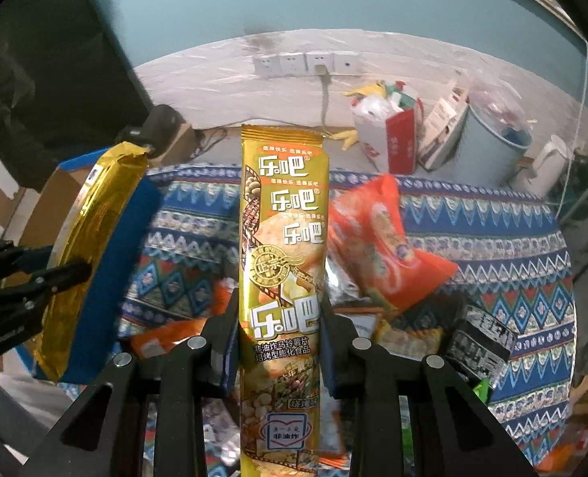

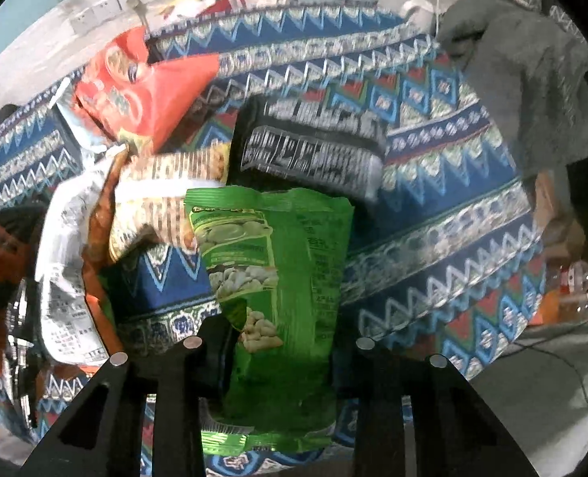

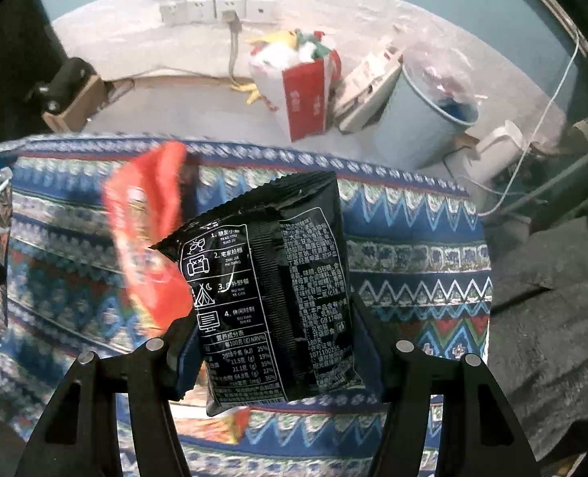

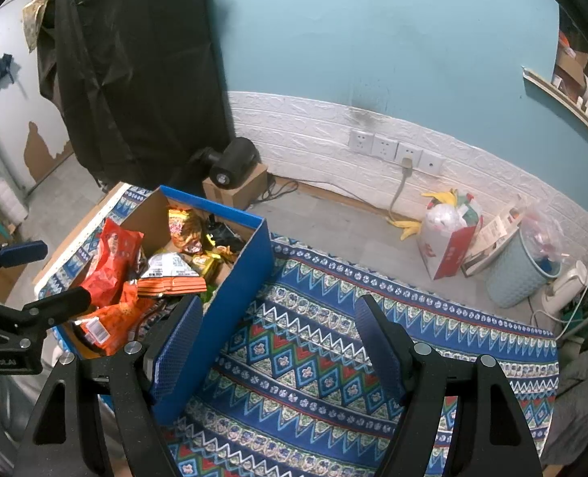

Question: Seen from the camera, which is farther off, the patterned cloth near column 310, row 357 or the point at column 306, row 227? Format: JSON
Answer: {"estimate": "point at column 306, row 227"}

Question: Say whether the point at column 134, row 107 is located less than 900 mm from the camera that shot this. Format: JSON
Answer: {"estimate": true}

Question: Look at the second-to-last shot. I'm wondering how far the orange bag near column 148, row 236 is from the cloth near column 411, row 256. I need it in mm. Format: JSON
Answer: {"estimate_mm": 214}

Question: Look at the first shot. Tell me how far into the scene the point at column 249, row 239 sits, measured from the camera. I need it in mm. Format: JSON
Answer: {"estimate_mm": 99}

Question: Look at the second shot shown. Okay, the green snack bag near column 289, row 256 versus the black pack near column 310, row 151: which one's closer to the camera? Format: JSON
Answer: {"estimate": "green snack bag"}

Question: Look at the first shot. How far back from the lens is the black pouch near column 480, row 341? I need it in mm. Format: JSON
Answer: {"estimate_mm": 184}

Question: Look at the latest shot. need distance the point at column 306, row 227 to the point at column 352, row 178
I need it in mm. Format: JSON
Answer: {"estimate_mm": 262}

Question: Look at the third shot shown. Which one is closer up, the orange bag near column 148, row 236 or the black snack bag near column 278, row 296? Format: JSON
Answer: {"estimate": "black snack bag"}

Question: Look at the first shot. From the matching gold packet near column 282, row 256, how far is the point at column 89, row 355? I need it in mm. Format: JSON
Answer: {"estimate_mm": 297}

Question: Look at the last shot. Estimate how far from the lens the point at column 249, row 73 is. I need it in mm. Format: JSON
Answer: {"estimate_mm": 757}

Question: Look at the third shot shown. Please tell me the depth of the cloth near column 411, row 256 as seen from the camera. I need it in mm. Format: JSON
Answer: {"estimate_mm": 209}

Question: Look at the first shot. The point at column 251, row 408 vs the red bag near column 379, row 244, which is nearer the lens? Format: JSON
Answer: {"estimate": "point at column 251, row 408"}

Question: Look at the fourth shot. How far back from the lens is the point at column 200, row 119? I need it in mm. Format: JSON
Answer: {"estimate_mm": 797}

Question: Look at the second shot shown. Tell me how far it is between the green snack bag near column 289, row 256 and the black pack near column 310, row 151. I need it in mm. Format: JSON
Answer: {"estimate_mm": 93}

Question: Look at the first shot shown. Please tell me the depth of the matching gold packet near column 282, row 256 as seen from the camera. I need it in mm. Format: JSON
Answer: {"estimate_mm": 98}

